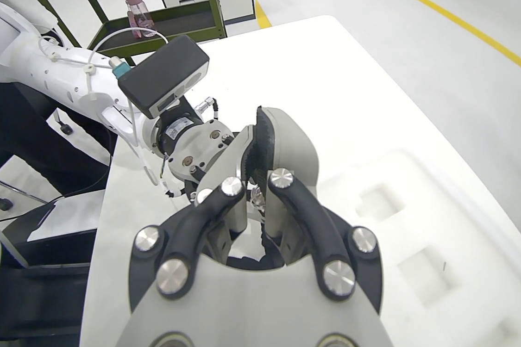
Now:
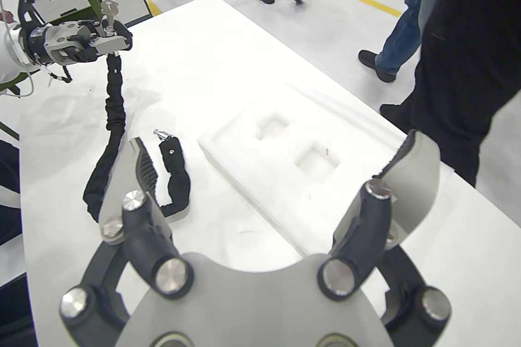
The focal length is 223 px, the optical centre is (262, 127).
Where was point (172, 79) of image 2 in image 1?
[272, 101]
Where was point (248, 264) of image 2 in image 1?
out of view
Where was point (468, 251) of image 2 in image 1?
out of view
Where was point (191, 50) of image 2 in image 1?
[298, 73]
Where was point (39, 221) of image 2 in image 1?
[118, 208]
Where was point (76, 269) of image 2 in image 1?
hidden
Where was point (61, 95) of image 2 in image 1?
hidden
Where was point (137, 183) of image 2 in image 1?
moved
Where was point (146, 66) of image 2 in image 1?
[249, 78]
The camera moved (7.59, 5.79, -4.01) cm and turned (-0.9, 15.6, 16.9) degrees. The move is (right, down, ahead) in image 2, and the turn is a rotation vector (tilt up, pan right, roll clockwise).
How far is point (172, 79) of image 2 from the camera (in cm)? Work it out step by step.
In image 1: (272, 101)
Lens distortion: small
With the camera's turn undone = (272, 101) rotated by (0.9, -15.6, -16.9) degrees = (202, 104)
Parallax in x = 202 − 172 = 30 px
Pixels from centre = 202 − 262 = -60 px
Depth = (focal length × move right − pixels from centre × move ahead) / parallax = (223 × 7.59 − (-60) × (-4.01)) / 30 = (1692.57 − 240.6) / 30 = 1451.97 / 30 = 48.4 cm
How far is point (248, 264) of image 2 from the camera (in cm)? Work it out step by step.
In image 1: out of view, so can't triangulate
Estimated depth ≈ 27.9 cm
